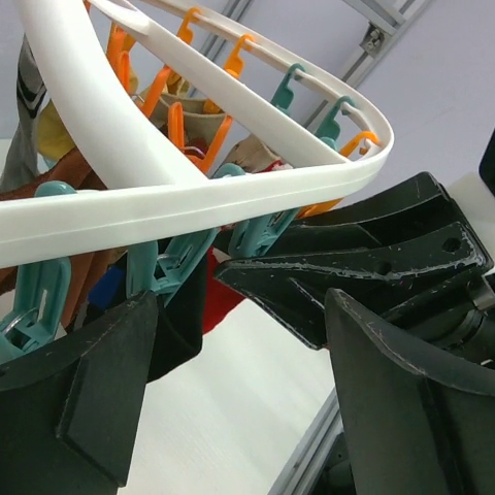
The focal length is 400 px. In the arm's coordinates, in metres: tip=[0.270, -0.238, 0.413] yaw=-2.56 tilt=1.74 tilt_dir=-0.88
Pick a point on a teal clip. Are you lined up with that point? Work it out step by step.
Teal clip: pixel (30, 325)
Where the gripper would land if lowered vertically: (192, 350)
Error right in the image ~ -0.061 m
Error up in the image ~ -0.021 m (measured parallel to the ground, though from here the point appears above the landing spot)
Image right, in the arm's axes = (cos(yaw), sin(yaw)) = (cos(-2.56), sin(-2.56)) = (-0.836, -0.549)
Image up, in the arm's axes = (-sin(yaw), cos(yaw)) = (0.549, -0.836)
Move = error right * image right + error up * image up = -0.061 * (-0.836, -0.549) + (-0.021) * (0.549, -0.836) = (0.039, 0.051) m
Goal = tip + move = (0.270, -0.238) + (0.039, 0.051) = (0.309, -0.187) m
Distance to move = sqrt(0.039**2 + 0.051**2) = 0.064 m
Lined up (within 0.02 m)? 0.064 >= 0.02, so no
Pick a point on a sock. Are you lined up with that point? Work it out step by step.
Sock: pixel (21, 167)
Where the gripper would land if lowered vertically: (192, 350)
Error right in the image ~ -0.115 m
Error up in the image ~ 0.134 m
Image right, in the arm's axes = (cos(yaw), sin(yaw)) = (cos(-2.56), sin(-2.56)) = (-0.836, -0.549)
Image up, in the arm's axes = (-sin(yaw), cos(yaw)) = (0.549, -0.836)
Move = error right * image right + error up * image up = -0.115 * (-0.836, -0.549) + 0.134 * (0.549, -0.836) = (0.170, -0.049) m
Goal = tip + move = (0.270, -0.238) + (0.170, -0.049) = (0.440, -0.287) m
Distance to move = sqrt(0.170**2 + (-0.049)**2) = 0.177 m
Lined up (within 0.02 m)? 0.177 >= 0.02, so no
